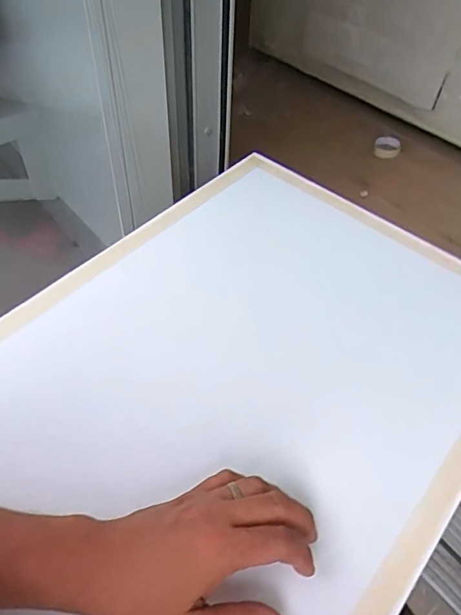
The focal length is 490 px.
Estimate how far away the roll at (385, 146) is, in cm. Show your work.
Opposite edges: (373, 147), (401, 147)
Actual size ≈ 8.2 cm
Size in pixels = 401 - 373 = 28 px
Depth = focal length * actual size / size in pixels = 490 * 8.2 / 28 = 143.5 cm
